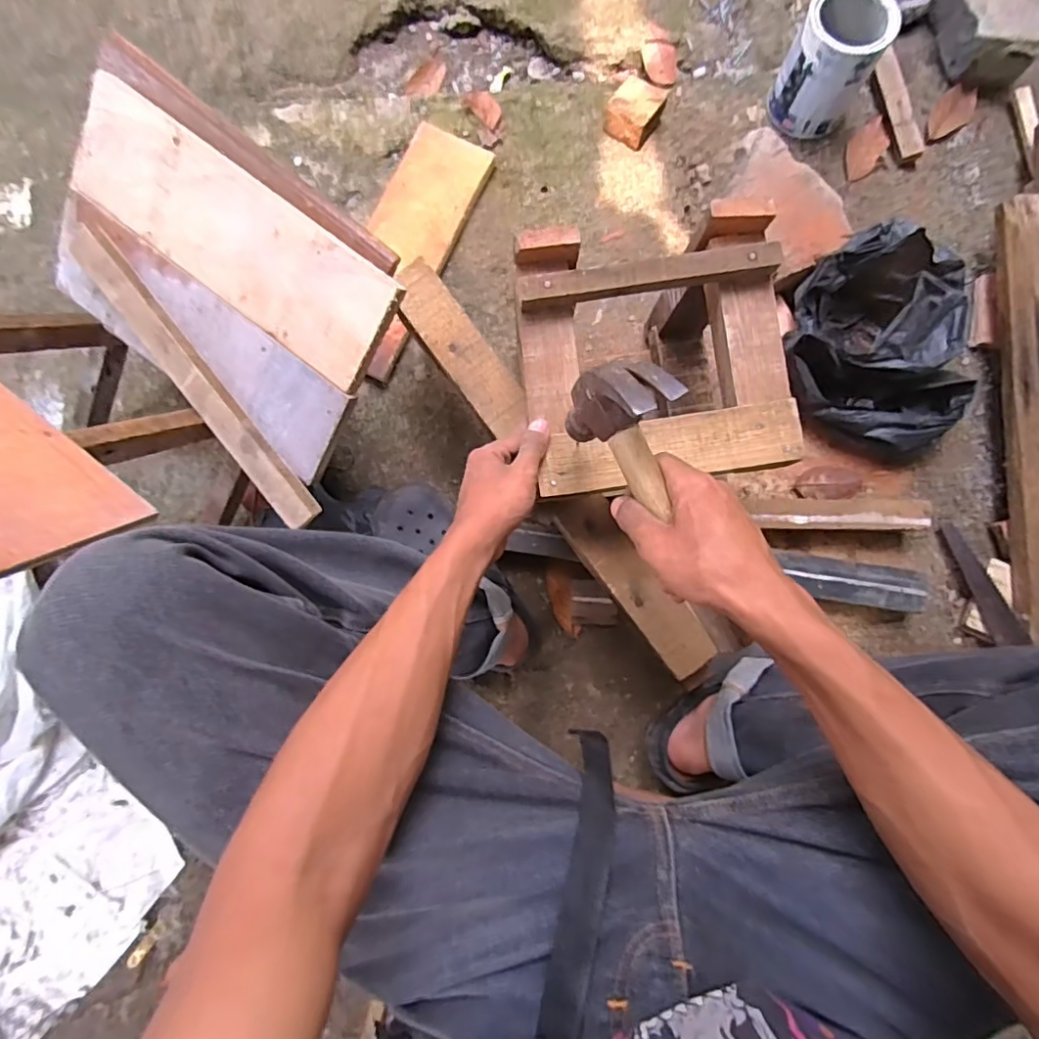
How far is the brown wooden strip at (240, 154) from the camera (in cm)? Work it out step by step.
Edges: (100, 45), (398, 259)
Actual span ≈ 33.7 cm
Span in the image = √((398 − 100)² + (259 − 45)²) = 367 px
Focal length ≈ 560 px
Depth = focal length × actual span ÷ span in the image = 560 × 33.7 ÷ 367 = 51.4 cm
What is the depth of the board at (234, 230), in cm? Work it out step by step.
Edges: (85, 123), (375, 341)
Actual span ≈ 33.8 cm
Span in the image = √((375 − 85)² + (341 − 123)²) = 363 px
Depth = focal length × actual span ÷ span in the image = 560 × 33.8 ÷ 363 = 52.1 cm
